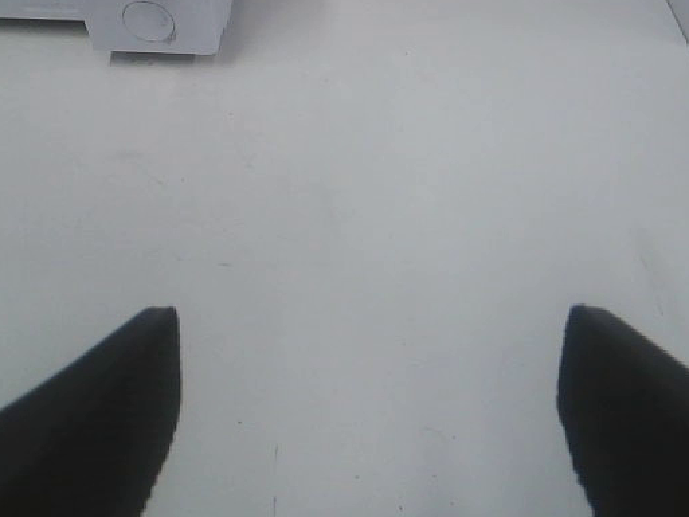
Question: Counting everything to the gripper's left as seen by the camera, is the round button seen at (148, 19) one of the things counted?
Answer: Yes.

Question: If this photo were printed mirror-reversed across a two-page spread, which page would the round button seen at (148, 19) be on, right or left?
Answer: Right.

